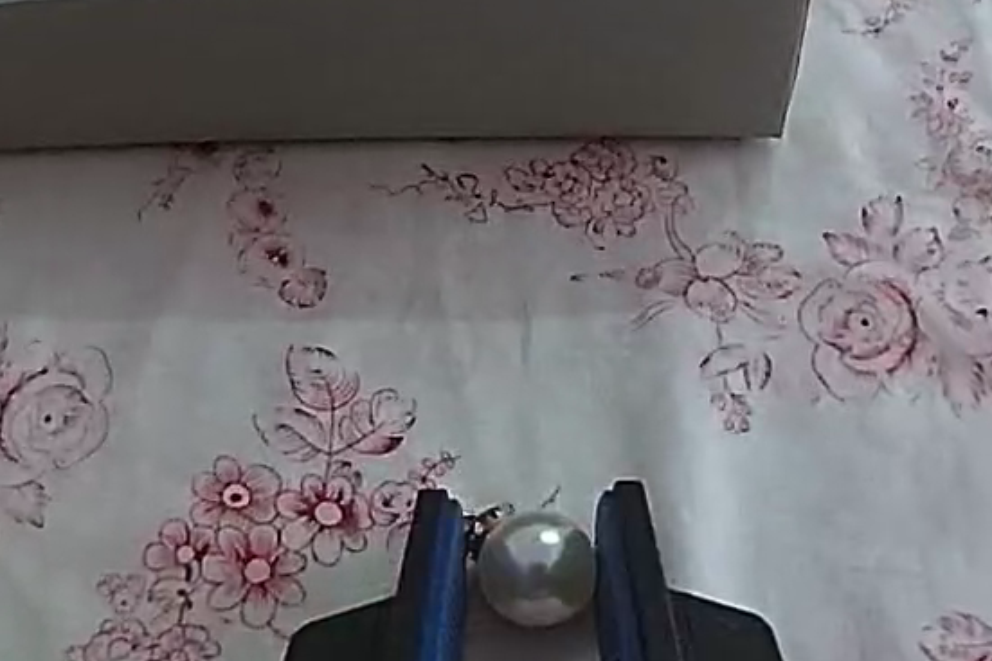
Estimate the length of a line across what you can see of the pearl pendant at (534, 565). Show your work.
Physical size: about 1.3 cm
Edge pixels: (534, 510), (534, 629)
Size in the image = 629 - 510 = 119 px
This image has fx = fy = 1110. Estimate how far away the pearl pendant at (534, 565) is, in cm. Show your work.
Depth = focal length * physical size / size in the image = 1110 * 1.3 / 119 = 12.1 cm
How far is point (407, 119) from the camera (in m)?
0.164
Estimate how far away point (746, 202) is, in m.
0.162
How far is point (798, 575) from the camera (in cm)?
12.5
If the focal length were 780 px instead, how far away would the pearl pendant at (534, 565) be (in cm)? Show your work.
Depth = focal length * physical size / size in the image = 780 * 1.3 / 119 = 8.5 cm
